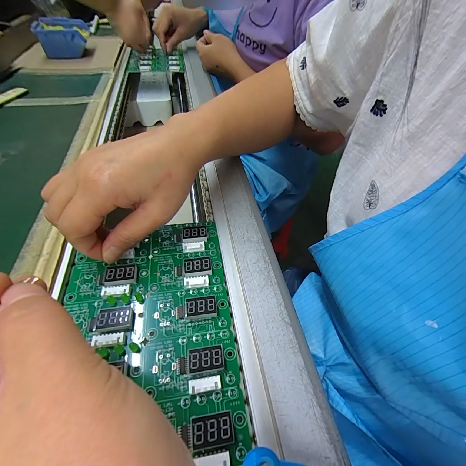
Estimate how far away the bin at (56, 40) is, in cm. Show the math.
Opposite edges: (31, 31), (89, 31)
Physical span ≈ 13.1 cm
Span in pixels = 89 - 31 = 58 px
Focal length ≈ 240 px
Distance from the camera = focal length × physical span / span in pixels = 240 × 13.1 / 58 = 54.2 cm
